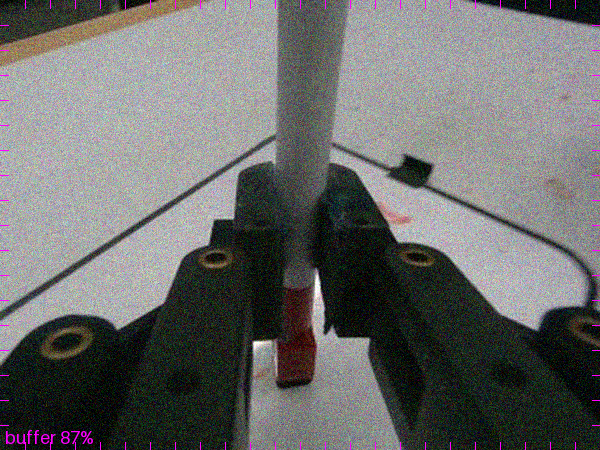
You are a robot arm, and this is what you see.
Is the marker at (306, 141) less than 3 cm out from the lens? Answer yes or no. no
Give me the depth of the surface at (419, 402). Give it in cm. 6.7
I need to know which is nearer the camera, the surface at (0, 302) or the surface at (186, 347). surface at (186, 347)
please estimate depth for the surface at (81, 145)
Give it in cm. 21.9
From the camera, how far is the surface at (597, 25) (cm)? 39.1
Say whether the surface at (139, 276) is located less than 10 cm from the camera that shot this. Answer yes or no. no
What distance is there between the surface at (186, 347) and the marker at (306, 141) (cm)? 4.6
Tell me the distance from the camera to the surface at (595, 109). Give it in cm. 26.9
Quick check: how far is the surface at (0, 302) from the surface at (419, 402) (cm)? 15.3
